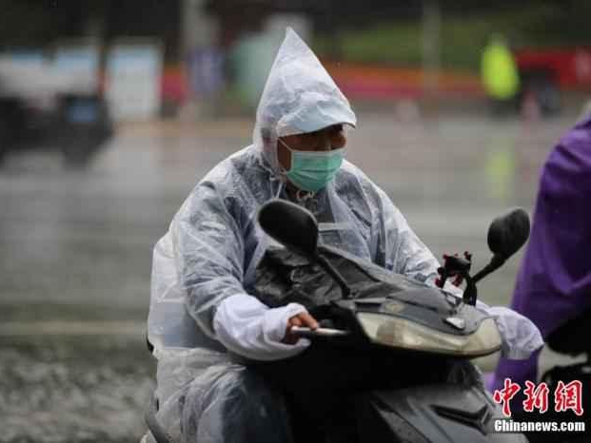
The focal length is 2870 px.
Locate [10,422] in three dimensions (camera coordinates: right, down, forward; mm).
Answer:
(-1217, 861, 12269)

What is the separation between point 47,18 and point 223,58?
703cm

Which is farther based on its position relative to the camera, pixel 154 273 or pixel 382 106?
pixel 382 106

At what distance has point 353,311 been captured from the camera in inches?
237

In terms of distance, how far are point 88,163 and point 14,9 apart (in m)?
31.4

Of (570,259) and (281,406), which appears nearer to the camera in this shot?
(281,406)

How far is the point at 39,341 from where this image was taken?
15487 mm

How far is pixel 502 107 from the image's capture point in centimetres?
6696

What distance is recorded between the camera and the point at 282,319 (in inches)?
243

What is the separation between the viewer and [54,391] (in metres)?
13.4

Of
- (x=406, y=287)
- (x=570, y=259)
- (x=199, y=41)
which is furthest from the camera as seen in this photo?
(x=199, y=41)

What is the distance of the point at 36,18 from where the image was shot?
7373 cm

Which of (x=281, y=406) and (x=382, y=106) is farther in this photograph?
(x=382, y=106)

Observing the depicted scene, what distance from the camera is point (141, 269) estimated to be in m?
20.7

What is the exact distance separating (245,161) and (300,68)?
33cm

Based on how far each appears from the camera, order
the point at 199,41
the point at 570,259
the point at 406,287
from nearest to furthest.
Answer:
the point at 406,287 → the point at 570,259 → the point at 199,41

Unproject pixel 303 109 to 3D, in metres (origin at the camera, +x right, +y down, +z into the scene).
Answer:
(0.02, -0.28, 7.10)

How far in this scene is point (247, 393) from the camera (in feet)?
21.5

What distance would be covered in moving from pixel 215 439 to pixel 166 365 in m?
0.73

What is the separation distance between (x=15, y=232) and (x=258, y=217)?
19.5 meters

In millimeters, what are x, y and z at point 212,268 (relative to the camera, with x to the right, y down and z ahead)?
(-199, 113, 6898)

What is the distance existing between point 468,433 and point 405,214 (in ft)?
69.2

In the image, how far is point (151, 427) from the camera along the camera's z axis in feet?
24.2
